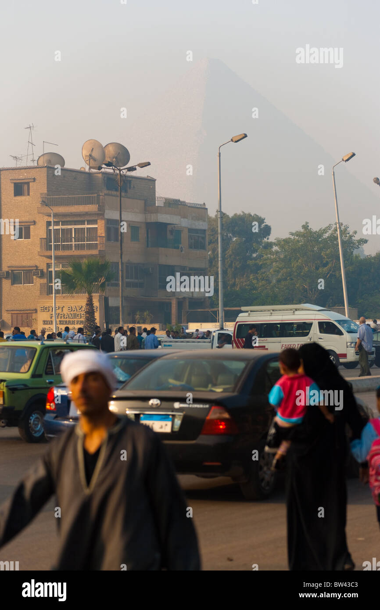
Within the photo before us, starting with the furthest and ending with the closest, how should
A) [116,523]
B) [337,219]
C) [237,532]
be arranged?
[337,219]
[237,532]
[116,523]

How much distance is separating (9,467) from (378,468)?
6.37 metres

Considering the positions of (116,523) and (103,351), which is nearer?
(116,523)

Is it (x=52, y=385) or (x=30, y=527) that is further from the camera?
(x=52, y=385)

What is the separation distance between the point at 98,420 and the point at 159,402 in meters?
5.03

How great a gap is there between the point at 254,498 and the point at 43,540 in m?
2.46

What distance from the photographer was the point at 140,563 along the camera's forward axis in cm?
308

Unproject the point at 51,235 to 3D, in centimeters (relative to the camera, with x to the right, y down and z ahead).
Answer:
(-1252, -633, 7644)

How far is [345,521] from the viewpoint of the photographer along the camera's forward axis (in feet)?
17.6

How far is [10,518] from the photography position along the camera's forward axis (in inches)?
127

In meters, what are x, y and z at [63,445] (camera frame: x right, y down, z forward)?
(-0.49, 0.55, 3.29)

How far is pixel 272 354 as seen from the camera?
917cm

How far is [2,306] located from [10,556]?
74.8 metres

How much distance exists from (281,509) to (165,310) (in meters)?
70.8

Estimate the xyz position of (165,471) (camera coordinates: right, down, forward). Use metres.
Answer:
(-0.09, 0.62, 3.15)

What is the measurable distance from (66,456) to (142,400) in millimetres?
5100

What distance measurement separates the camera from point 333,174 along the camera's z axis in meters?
48.2

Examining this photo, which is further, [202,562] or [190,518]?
[202,562]

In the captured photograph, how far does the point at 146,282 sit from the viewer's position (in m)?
78.4

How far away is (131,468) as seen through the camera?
312cm

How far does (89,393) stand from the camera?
324 centimetres

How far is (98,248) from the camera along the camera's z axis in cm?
7388
